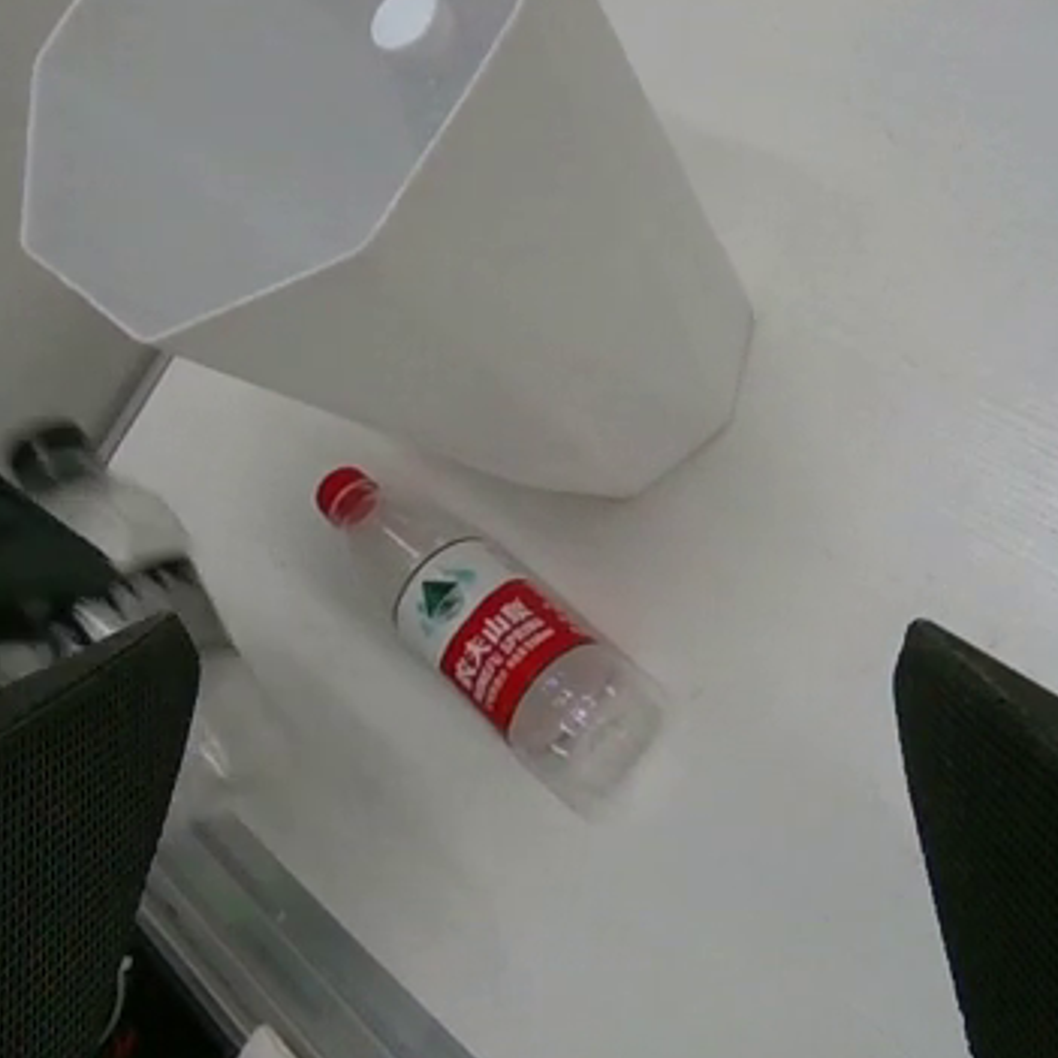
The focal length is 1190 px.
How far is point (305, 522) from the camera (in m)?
0.71
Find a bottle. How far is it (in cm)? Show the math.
Pixel: (568, 700)
Edges: (434, 668), (528, 574)
Apparent span = √((528 − 434)² + (668 − 574)²) = 133 px
True span ≈ 6.4 cm
Depth = focal length × true span / apparent span = 1190 × 6.4 / 133 = 57.3 cm
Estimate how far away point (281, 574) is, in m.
0.70
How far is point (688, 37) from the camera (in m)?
0.68
